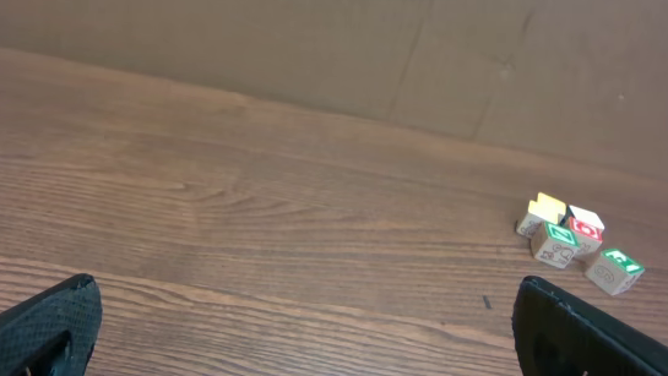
L/R of the green-faced block at pixel 612,254 w.r.t. gripper = Right.
remaining TCP advance to the green-faced block at pixel 612,254 = 9.1 inches.
